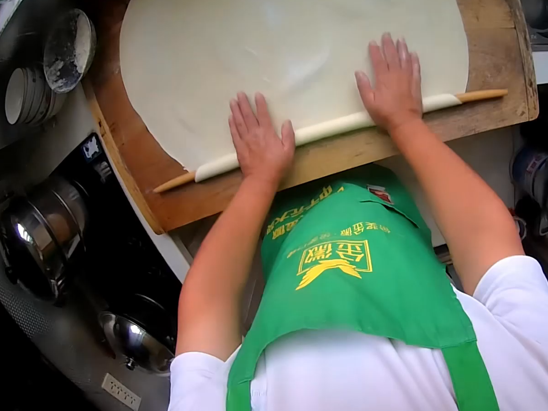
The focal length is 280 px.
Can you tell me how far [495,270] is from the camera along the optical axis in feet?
0.677

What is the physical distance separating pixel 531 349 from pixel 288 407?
0.624 ft

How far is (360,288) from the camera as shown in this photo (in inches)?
9.46

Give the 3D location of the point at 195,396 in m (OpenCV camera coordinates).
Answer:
(-0.086, 0.177, 0.218)

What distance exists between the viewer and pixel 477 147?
122.9cm

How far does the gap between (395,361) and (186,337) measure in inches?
10.10

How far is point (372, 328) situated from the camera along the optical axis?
0.183 metres

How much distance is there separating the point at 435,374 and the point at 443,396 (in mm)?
20

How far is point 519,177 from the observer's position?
1.084 m

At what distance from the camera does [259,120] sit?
0.497 metres

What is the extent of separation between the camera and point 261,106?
1.624 feet

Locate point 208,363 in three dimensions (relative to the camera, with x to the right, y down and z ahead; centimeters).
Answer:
(-7.9, 16.5, 26.3)

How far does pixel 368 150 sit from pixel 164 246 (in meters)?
0.605

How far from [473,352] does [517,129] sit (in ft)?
5.024

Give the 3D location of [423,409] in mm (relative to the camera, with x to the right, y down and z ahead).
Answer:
(91, 138, 131)

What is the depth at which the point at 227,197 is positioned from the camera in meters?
0.597

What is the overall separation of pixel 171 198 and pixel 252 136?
0.875 ft

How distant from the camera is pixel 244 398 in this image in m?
0.200
